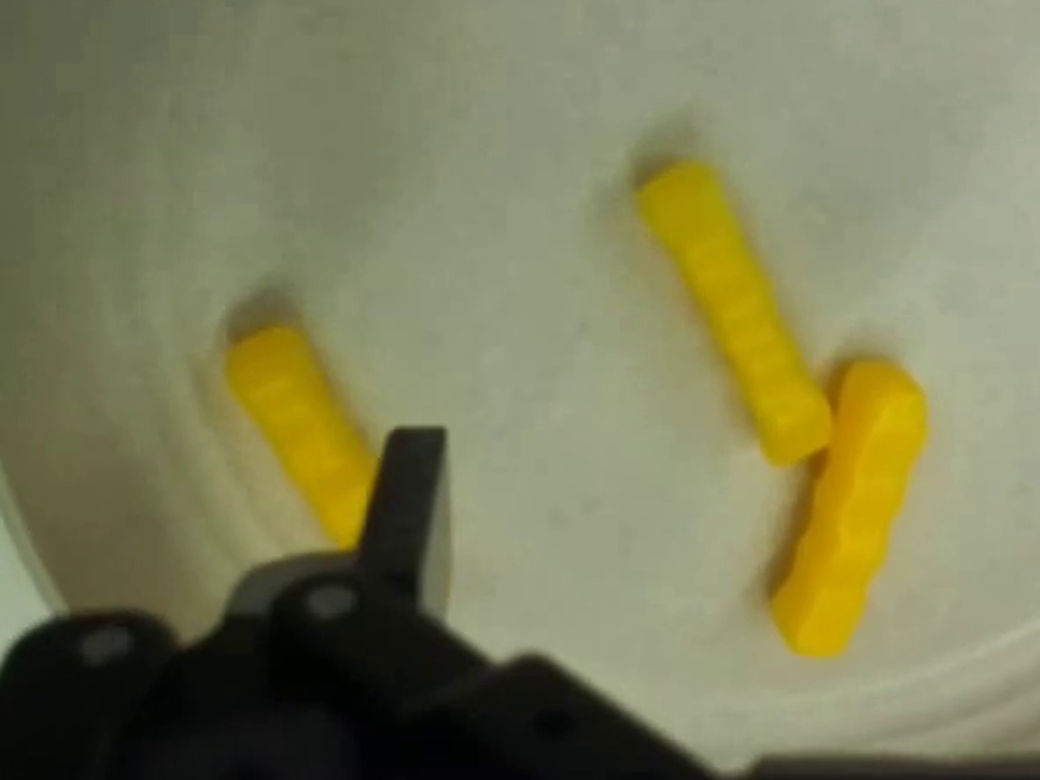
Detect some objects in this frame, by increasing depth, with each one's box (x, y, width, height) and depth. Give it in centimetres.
yellow crinkle-cut stick: [637, 162, 195, 303], 19.4 cm
yellow crinkle-cut stick: [225, 326, 152, 220], 19.6 cm
yellow crinkle-cut stick: [771, 359, 156, 298], 20.8 cm

